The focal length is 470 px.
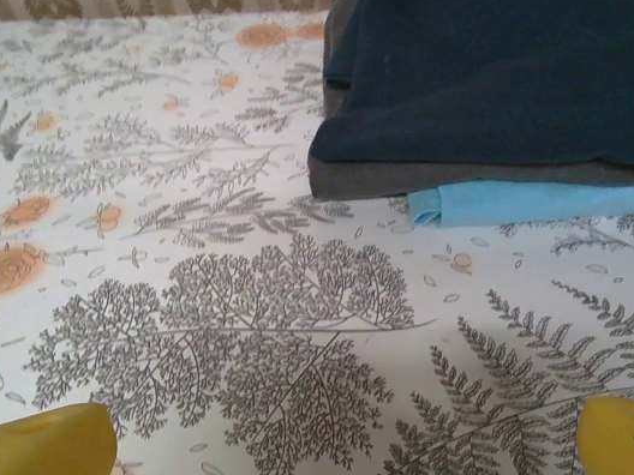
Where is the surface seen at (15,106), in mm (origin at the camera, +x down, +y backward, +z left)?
(-86, -316, 198)

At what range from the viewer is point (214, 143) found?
0.277 m

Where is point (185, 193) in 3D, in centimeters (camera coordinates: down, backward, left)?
(-2.3, -25.0, 6.9)

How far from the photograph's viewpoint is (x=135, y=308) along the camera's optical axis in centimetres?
20.3

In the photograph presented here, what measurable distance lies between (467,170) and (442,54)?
0.054 meters

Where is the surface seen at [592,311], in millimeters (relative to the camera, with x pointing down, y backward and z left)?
(30, -186, -114)

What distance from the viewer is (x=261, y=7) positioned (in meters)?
0.412

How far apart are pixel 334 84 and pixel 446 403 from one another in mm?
163

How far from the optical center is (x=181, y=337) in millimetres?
192

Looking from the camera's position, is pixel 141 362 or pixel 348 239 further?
pixel 348 239

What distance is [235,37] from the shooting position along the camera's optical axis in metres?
0.362

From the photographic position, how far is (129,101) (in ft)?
1.022

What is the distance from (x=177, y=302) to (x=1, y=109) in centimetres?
21.4

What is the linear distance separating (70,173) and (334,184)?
0.152m

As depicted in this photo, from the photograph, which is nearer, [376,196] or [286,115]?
[376,196]

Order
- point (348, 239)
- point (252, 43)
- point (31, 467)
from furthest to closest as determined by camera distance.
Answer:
1. point (252, 43)
2. point (348, 239)
3. point (31, 467)

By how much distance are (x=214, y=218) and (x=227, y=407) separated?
0.320 feet

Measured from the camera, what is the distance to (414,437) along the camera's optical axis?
159 millimetres

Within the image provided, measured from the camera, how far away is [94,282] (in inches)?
8.44

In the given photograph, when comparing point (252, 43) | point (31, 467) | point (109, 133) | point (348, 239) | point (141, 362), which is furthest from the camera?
point (252, 43)

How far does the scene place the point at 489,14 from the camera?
208 mm
